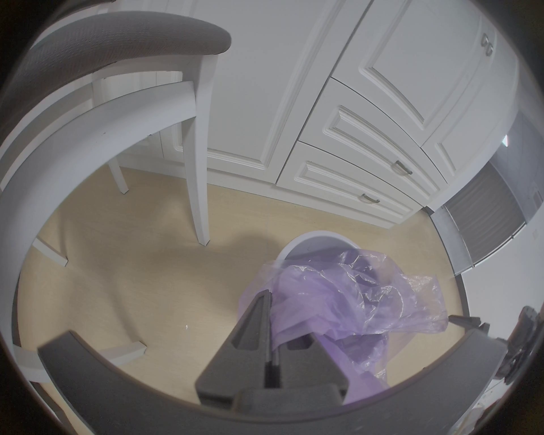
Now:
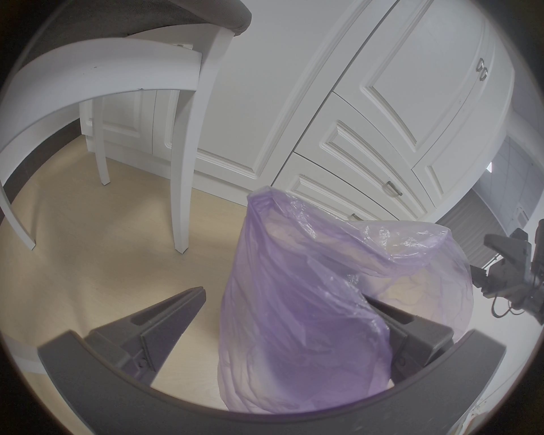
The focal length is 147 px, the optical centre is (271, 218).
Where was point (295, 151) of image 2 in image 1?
[299, 140]
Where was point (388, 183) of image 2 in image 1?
[397, 162]
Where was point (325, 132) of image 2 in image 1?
[327, 118]
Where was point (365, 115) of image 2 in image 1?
[367, 97]
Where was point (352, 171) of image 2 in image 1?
[359, 153]
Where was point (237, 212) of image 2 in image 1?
[250, 201]
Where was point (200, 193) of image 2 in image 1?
[214, 187]
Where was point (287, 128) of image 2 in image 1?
[289, 119]
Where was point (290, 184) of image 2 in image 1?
[298, 171]
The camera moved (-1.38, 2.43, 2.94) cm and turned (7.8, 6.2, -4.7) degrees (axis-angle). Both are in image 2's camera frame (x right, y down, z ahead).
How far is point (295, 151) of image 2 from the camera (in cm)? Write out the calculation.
In image 1: (299, 140)
Lens distortion: too large to triangulate
Depth by eye ≈ 37.7 cm
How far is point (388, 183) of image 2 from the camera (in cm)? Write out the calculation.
In image 1: (397, 162)
Lens distortion: too large to triangulate
Depth by eye ≈ 42.6 cm
